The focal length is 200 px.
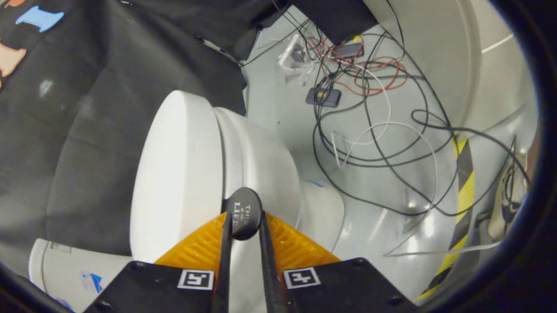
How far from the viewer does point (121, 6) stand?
18.73 inches

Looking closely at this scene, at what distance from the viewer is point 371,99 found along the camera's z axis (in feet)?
1.505

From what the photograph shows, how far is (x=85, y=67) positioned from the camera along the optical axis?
0.418 m

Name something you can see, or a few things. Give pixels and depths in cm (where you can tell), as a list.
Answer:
- pale floor (280, 88): 75.0 cm
- toilet lid (175, 174)
- white tank (76, 276)

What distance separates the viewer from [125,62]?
0.552 metres

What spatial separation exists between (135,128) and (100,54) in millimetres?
421

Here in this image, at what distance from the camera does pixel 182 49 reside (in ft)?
2.420

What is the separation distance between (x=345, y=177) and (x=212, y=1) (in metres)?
1.065

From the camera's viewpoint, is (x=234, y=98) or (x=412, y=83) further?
(x=234, y=98)

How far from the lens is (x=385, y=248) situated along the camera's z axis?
1.153 feet

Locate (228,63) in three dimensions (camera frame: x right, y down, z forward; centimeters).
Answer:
(-25.6, -56.7, 94.8)

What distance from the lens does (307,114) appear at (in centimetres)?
62.2

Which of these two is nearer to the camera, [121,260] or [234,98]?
[121,260]

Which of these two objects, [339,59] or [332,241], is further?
[339,59]

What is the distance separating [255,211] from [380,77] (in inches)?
19.58

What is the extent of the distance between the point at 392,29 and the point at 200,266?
0.654 m

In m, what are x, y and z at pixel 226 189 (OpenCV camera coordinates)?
(-0.040, 0.030, 0.153)

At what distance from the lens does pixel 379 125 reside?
1.434 ft
